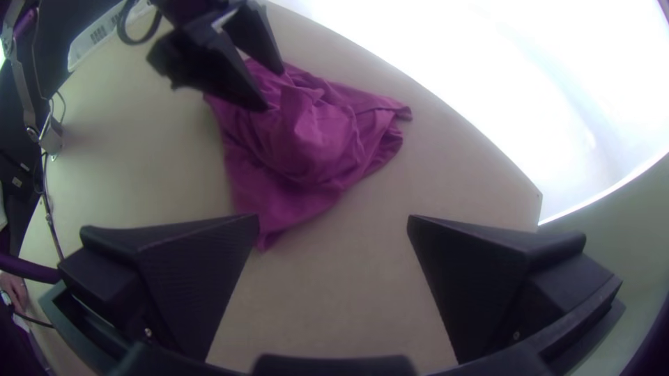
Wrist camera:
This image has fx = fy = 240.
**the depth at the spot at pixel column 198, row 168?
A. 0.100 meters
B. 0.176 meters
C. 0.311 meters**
C

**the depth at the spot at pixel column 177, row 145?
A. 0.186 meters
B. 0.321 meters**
B

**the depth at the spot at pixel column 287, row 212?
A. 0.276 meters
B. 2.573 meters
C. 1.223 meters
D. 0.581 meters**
A

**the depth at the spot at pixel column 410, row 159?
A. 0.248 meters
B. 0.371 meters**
B

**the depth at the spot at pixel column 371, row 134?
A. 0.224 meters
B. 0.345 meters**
B

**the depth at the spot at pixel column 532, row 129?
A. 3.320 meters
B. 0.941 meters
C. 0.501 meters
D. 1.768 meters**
C

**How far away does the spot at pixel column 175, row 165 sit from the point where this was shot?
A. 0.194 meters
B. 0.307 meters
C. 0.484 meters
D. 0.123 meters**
B

